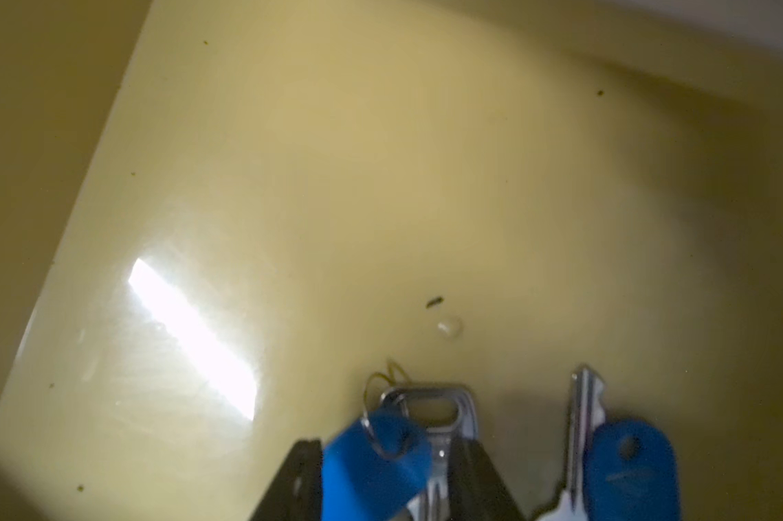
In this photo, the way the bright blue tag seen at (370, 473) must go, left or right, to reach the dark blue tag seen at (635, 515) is right.
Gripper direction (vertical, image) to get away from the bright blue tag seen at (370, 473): up.
